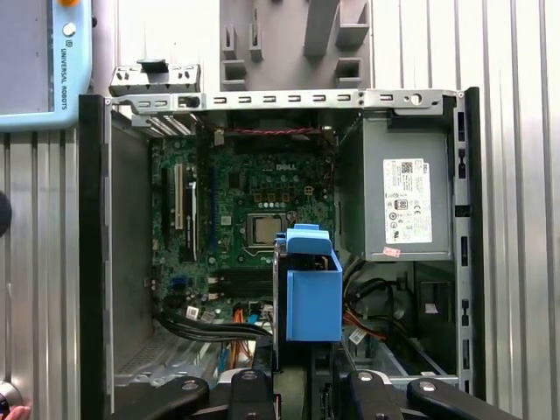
Q: the depth at the grey power supply at (407, 201)? A rough figure will do.
A: 317 mm
Q: the depth at the disk at (312, 293)? A rough figure will do.
A: 122 mm
Q: the depth at the point at (322, 38)? A rough figure will do.
A: 429 mm
Q: the depth at the point at (124, 357)? A rough figure will do.
A: 353 mm
Q: the depth at the point at (4, 241)? A rough figure will do.
A: 481 mm
Q: the depth at the point at (127, 115)? A rough figure will do.
A: 375 mm
Q: What is the depth value of the point at (470, 112)? A rough figure will do.
A: 305 mm
